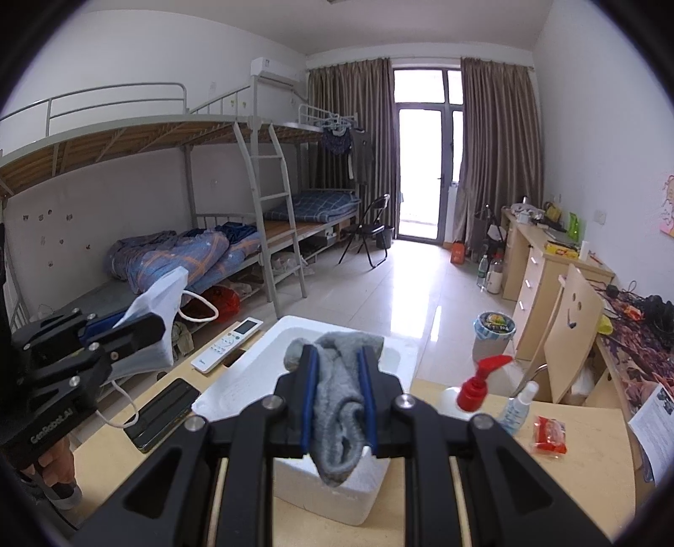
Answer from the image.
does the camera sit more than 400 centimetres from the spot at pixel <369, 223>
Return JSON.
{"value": false}
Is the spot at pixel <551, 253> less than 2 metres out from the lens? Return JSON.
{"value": true}
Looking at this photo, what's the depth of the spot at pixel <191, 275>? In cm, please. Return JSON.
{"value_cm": 123.6}
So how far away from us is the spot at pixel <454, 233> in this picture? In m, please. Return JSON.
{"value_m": 3.126}
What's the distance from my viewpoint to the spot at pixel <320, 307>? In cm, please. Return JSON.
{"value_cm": 205.6}
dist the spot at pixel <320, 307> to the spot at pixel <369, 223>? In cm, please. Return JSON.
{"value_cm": 148.6}
